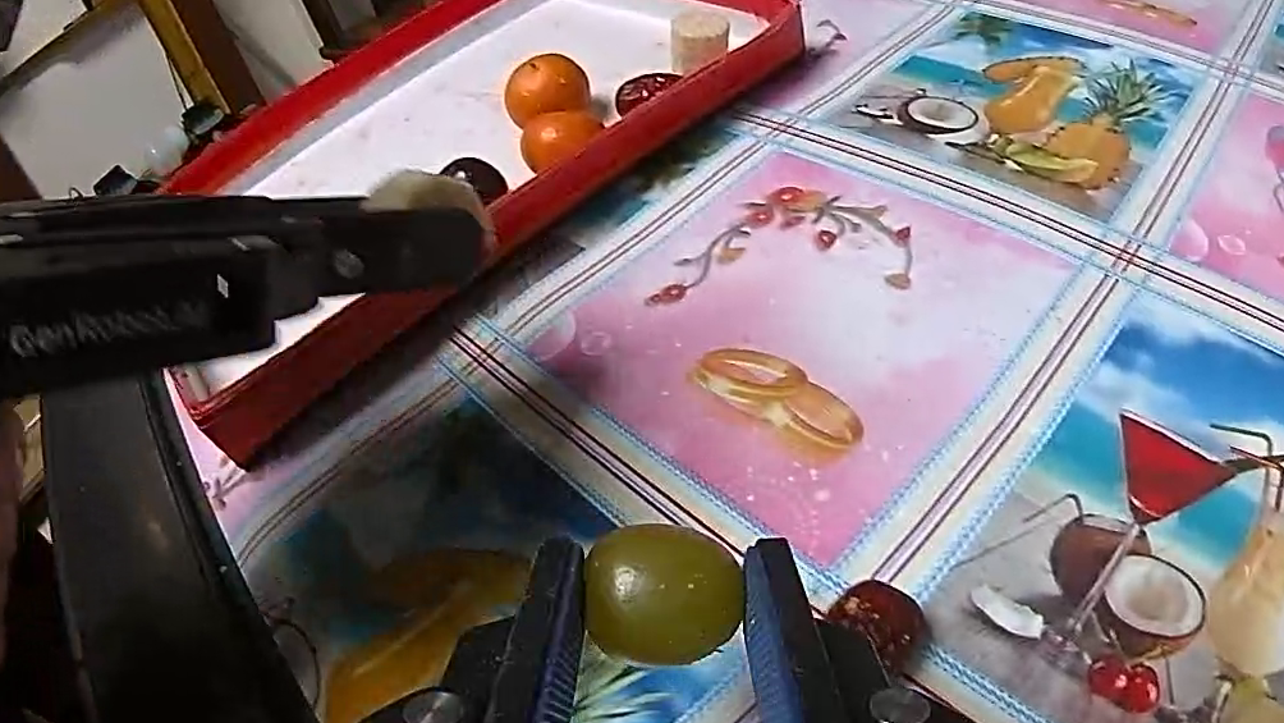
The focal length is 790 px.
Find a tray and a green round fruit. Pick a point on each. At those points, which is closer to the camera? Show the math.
Tray: pixel (413, 99), depth ≈ 39.9 cm
Green round fruit: pixel (661, 589), depth ≈ 11.5 cm
Depths: 11.5 < 39.9
Closer to the camera: green round fruit
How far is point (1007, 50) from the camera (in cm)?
31.2
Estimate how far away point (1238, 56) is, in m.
0.272
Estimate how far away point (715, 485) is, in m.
0.198
